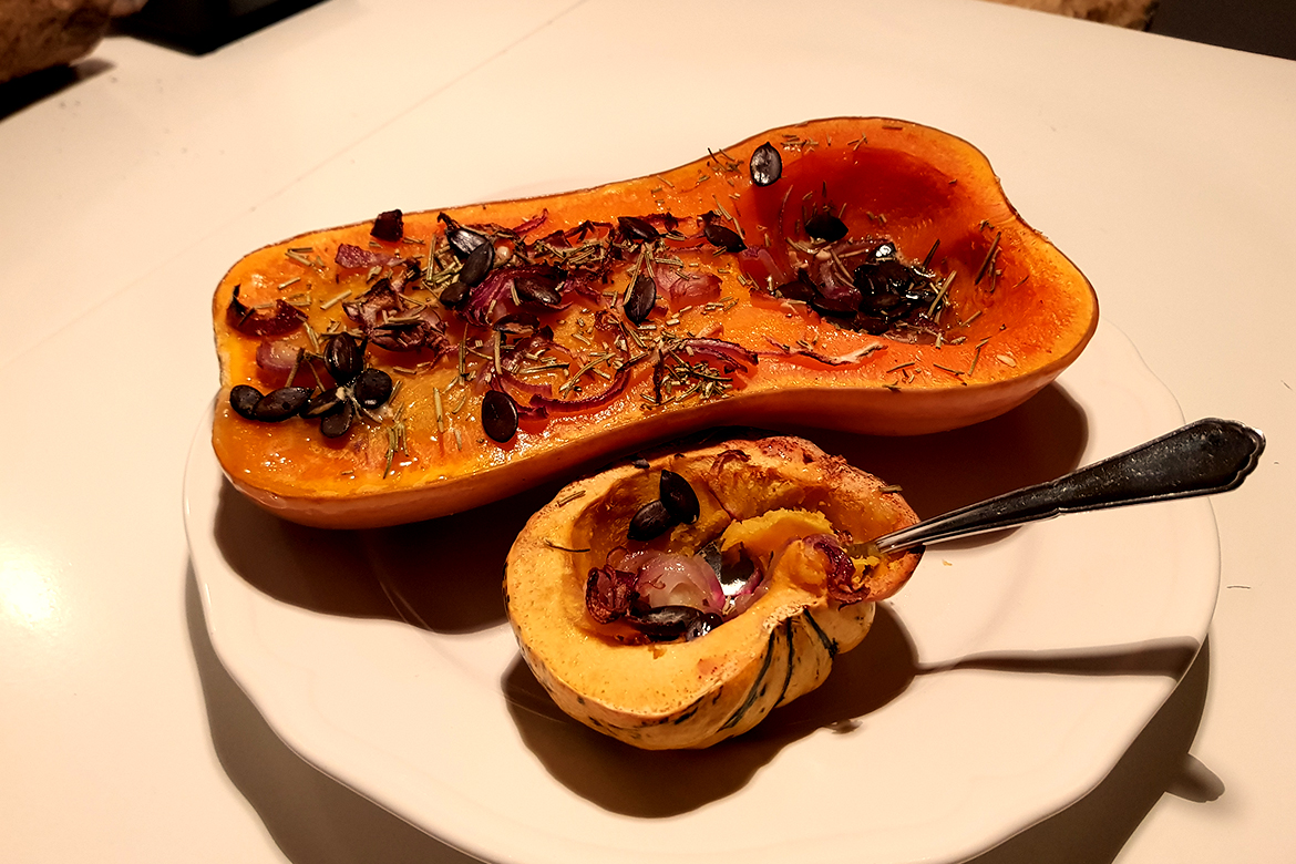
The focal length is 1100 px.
the sweet dumpling squash half located at [702, 588] depth from viewpoint	0.25 meters.
the sweet dumpling squash half located at [702, 588] overall length	0.09 meters.
the roasted butternut squash half located at [634, 319] length estimate	0.23 meters.
